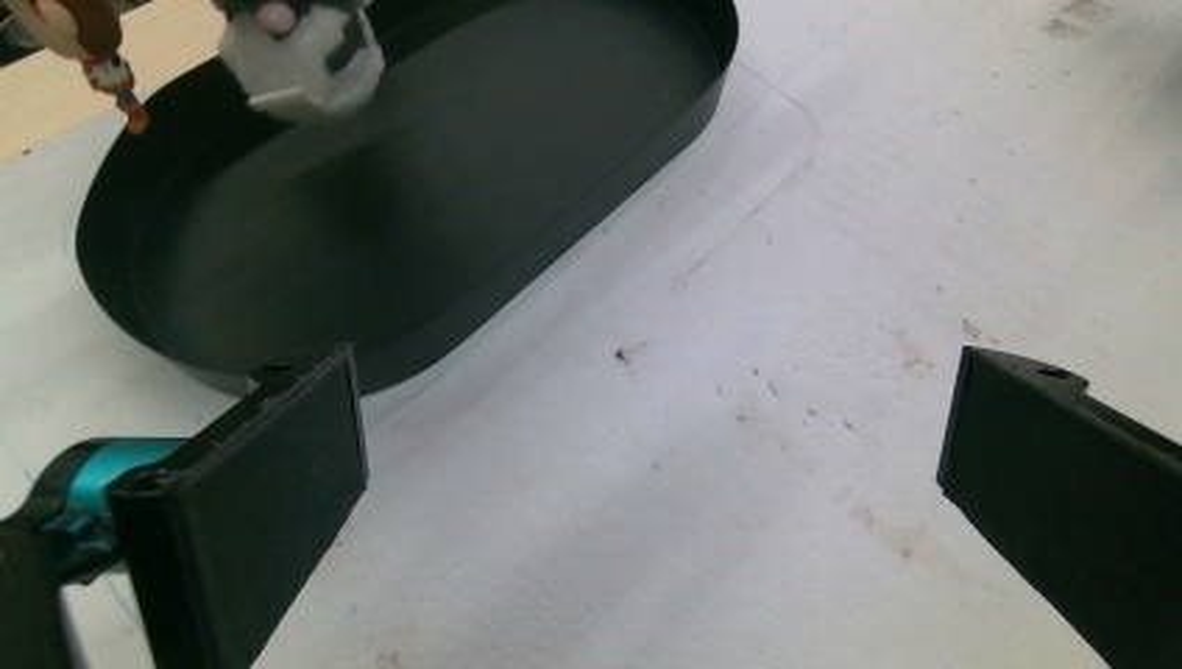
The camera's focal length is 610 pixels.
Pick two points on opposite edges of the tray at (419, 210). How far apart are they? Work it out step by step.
Physical size ≈ 19.7 cm
Edge pixels: (87, 196), (628, 196)
Size in the image = 628 - 87 = 541 px
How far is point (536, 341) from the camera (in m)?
0.232
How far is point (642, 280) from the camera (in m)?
0.247
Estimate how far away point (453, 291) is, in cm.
23.7
